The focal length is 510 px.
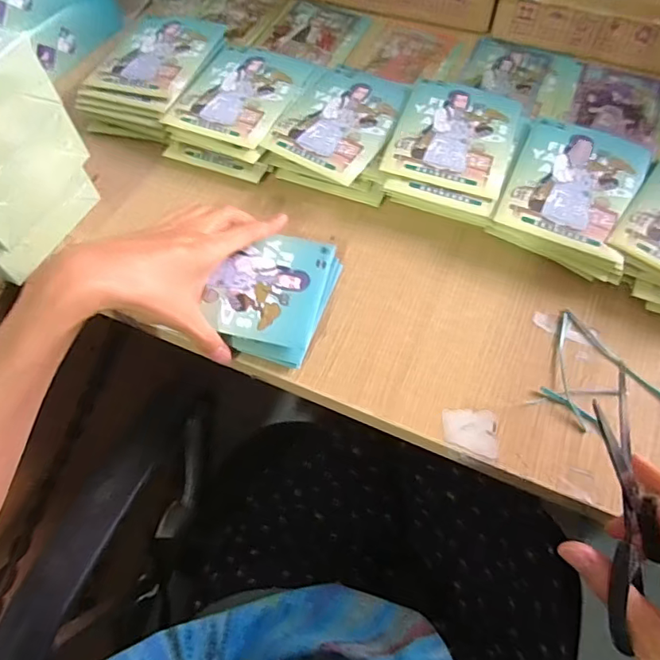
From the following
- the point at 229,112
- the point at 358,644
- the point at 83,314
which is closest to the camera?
the point at 83,314

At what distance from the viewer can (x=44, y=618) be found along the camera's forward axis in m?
0.41

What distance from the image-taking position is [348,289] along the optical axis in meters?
0.45

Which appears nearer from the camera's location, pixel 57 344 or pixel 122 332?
pixel 57 344

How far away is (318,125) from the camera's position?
1.651 feet

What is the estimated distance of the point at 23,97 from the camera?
374mm

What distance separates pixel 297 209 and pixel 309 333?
0.15 m

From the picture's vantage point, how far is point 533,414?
1.264 ft

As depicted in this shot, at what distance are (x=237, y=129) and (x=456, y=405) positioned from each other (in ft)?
1.11

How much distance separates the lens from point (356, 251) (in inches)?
18.34

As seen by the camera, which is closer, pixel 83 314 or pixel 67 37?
pixel 83 314

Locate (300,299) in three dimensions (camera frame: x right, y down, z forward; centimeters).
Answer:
(-2.4, -2.5, 41.7)

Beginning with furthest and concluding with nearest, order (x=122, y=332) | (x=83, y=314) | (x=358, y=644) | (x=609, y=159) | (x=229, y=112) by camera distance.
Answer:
(x=122, y=332), (x=229, y=112), (x=609, y=159), (x=358, y=644), (x=83, y=314)

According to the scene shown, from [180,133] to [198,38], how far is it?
140 millimetres

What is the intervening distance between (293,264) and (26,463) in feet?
1.37

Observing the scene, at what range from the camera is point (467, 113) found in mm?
497

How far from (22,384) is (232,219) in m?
0.20

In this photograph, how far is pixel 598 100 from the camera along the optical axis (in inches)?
21.61

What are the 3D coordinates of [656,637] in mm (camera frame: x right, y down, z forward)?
(166, 157, 252)

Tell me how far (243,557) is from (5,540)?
10.72 inches

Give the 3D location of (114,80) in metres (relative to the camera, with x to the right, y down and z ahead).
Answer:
(-0.224, -0.259, 0.534)

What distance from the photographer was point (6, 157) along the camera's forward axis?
0.38 metres

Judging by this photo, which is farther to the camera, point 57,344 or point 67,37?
point 67,37
